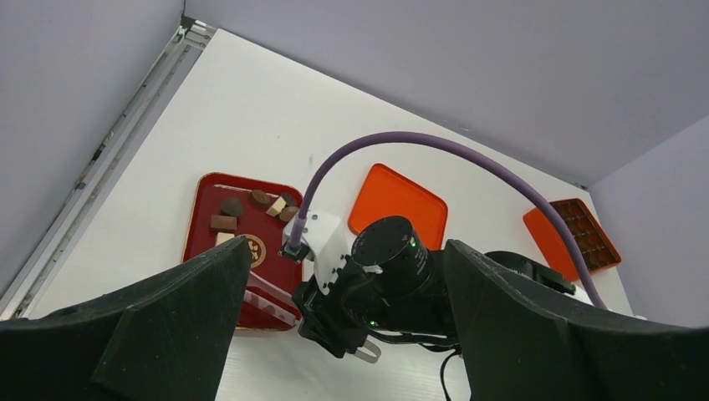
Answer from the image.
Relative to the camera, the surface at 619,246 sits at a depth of 975mm.
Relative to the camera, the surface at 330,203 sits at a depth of 653mm.
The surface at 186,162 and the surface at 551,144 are 907mm apart.
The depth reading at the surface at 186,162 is 579mm.
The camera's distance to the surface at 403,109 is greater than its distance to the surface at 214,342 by 786mm.
